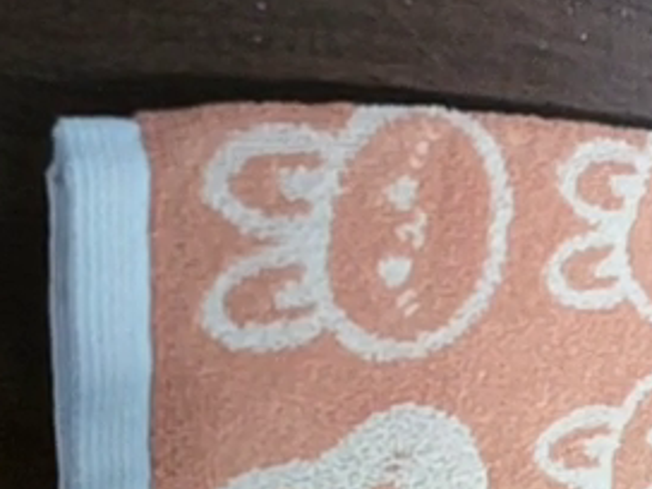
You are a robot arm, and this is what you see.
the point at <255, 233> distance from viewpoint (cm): 13.6
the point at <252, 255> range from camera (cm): 13.6
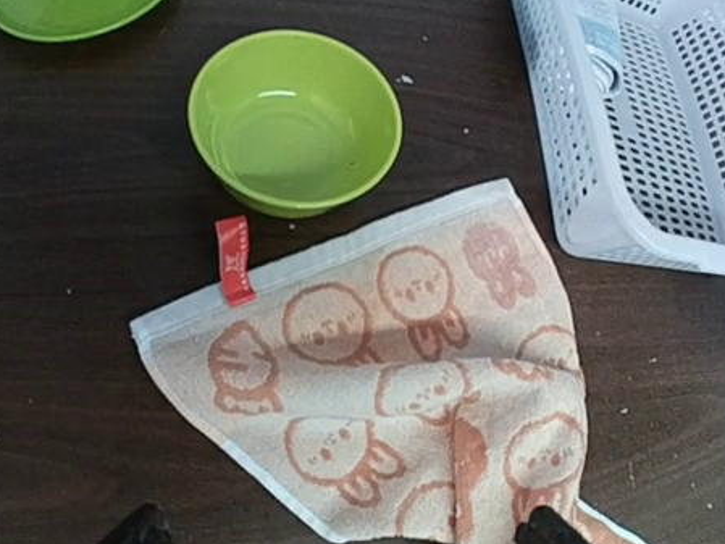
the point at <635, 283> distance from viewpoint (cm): 36.2
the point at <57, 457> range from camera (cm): 23.3
